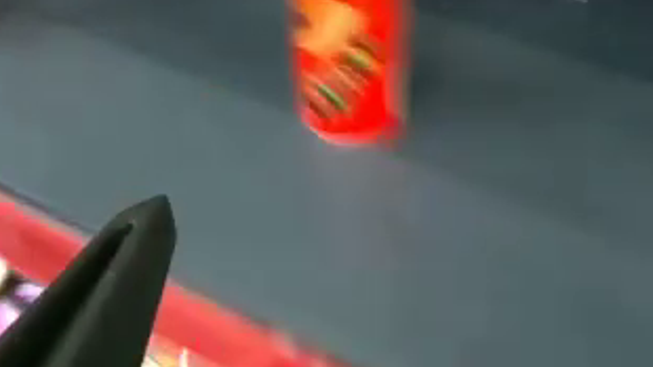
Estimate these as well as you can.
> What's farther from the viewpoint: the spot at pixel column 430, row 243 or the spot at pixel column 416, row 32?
spot at pixel column 416, row 32
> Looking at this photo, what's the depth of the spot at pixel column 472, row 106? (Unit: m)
0.461
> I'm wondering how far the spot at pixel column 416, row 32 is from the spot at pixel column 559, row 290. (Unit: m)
0.243
